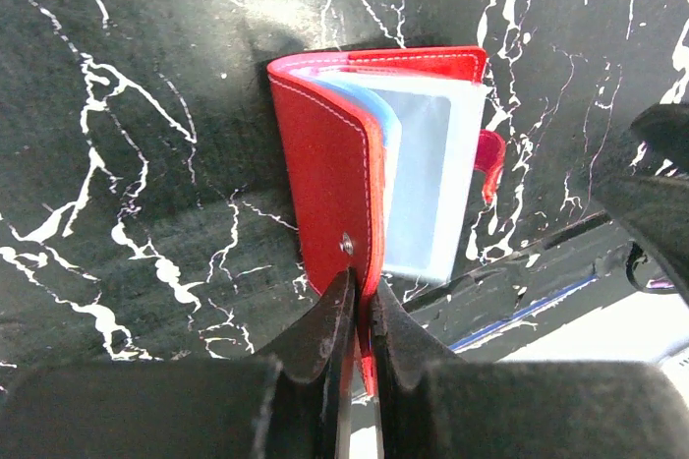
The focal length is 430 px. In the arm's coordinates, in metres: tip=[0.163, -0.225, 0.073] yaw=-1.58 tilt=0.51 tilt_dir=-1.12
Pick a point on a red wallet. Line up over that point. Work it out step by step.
Red wallet: at (330, 132)
Going straight down, the gripper lands at: (304, 195)
Error right in the image ≈ -0.008 m, ignoring height (the point only appears right of the landing spot because of the viewpoint)
Error up in the image ≈ 0.056 m
Image right, in the arm's axes = (cos(yaw), sin(yaw)) = (cos(-1.58), sin(-1.58)) = (-0.009, -1.000)
Image up, in the arm's axes = (-sin(yaw), cos(yaw)) = (1.000, -0.009)
Move = error right * image right + error up * image up = -0.008 * (-0.009, -1.000) + 0.056 * (1.000, -0.009) = (0.056, 0.007) m
New position = tip + move = (0.163, -0.225) + (0.056, 0.007) = (0.219, -0.218) m
Length of the move = sqrt(0.056^2 + 0.007^2) = 0.056 m
Lined up already (within 0.02 m)? 0.056 >= 0.02, so no
